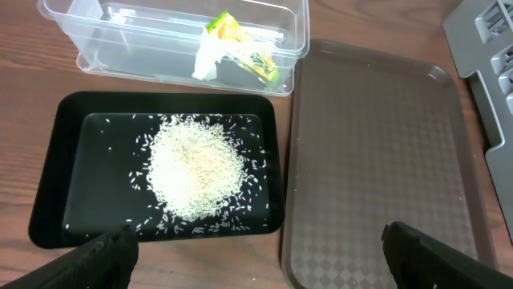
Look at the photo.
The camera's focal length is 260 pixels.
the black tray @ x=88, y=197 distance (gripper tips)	30.2 cm.
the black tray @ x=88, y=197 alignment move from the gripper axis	20.7 cm to the left, 12.4 cm down.
